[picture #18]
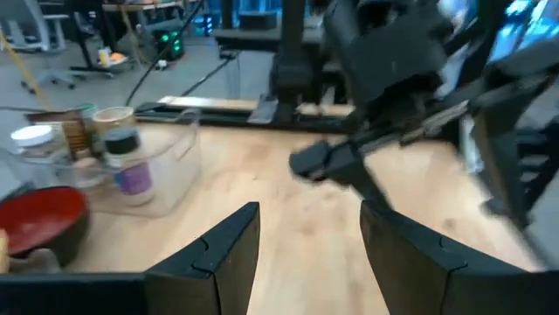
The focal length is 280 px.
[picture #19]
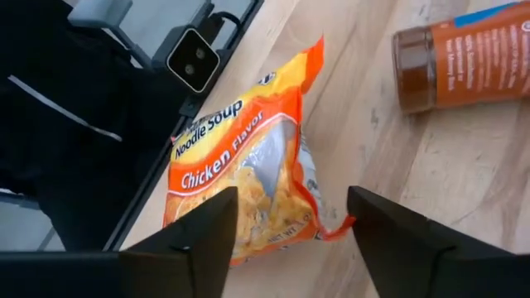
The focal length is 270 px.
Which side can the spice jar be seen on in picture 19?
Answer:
right
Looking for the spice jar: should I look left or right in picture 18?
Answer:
left
